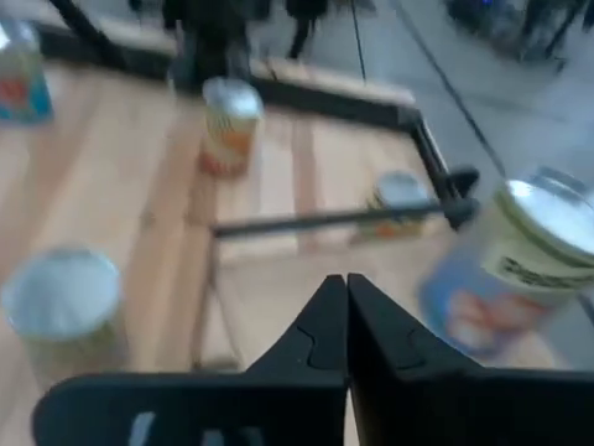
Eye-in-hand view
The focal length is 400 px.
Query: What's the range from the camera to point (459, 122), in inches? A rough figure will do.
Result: 105 inches
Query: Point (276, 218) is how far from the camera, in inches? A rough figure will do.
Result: 19 inches
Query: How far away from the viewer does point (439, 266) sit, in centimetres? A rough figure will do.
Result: 24 centimetres
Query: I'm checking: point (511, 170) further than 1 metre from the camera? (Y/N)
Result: Y
